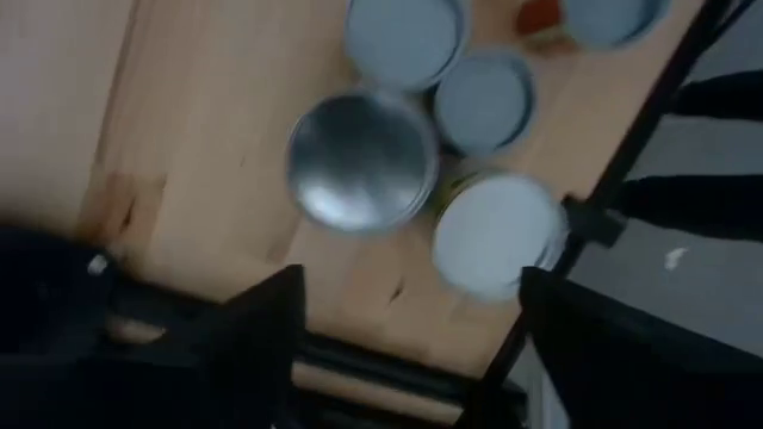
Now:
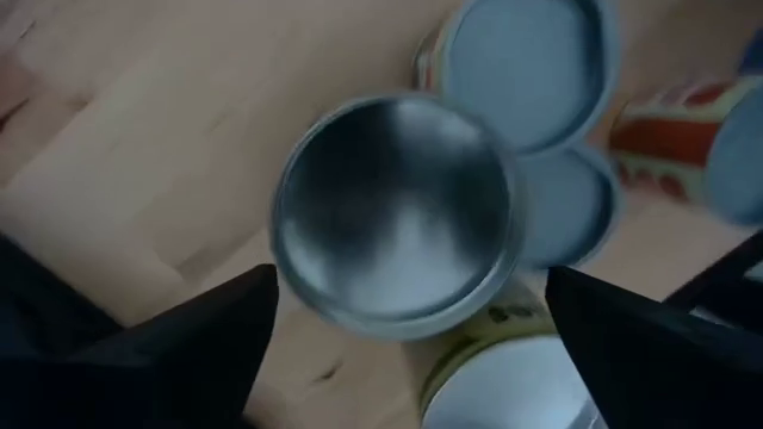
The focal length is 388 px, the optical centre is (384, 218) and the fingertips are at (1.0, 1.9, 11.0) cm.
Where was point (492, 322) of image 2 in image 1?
[453, 189]
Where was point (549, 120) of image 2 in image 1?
[439, 48]
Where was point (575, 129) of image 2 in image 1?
[456, 47]
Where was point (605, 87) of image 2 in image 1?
[462, 6]
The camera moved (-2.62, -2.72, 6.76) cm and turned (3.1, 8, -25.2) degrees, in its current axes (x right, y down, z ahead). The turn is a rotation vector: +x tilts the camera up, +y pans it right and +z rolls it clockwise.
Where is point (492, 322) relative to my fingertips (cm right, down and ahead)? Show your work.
In image 1: (453, 189)
Lens distortion: small
With the camera's turn undone = (453, 189) rotated by (-3.1, -8, 25.2) degrees = (401, 230)
Shift in y = 230 - 322 = -92 px
Pixels from centre = 230 - 218 = 12 px
Depth = (focal length * move down - pixels from centre * move ahead) / shift = (388 * (-2.72) - 12 * 6.76) / (-92) = (-1055.36 - 81.12) / (-92) = -1136.48 / (-92) = 12.4 cm
Right of the camera = (x - centre x) * depth / focal length = (492 - 384) * 12.4 / 388 = 3.5 cm
Down from the camera = (y - centre y) * depth / focal length = (322 - 218) * 12.4 / 388 = 3.3 cm
From the fingertips = (right, down, depth) - fingertips = (3.5, 3.3, 12.4) - (1.0, 1.9, 11.0) = (2.5, 1.4, 1.4) cm
Between the fingers? no
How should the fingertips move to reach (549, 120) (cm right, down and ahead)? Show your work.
In image 1: (439, 48)
Lens distortion: small
With the camera's turn undone = (439, 48) rotated by (-3.1, -8, 25.2) degrees = (445, 101)
Shift in x = 445 - 549 = -104 px
Pixels from centre = 445 - 384 = 61 px
Depth = (focal length * move right - pixels from centre * move ahead) / shift = (388 * (-2.62) - 61 * 6.76) / (-104) = (-1016.56 - 412.36) / (-104) = -1428.92 / (-104) = 13.7 cm
Right of the camera = (x - centre x) * depth / focal length = (549 - 384) * 13.7 / 388 = 5.8 cm
Down from the camera = (y - centre y) * depth / focal length = (120 - 218) * 13.7 / 388 = -3.5 cm
From the fingertips = (right, down, depth) - fingertips = (5.8, -3.5, 13.7) - (1.0, 1.9, 11.0) = (4.8, -5.4, 2.7) cm
Between the fingers? no
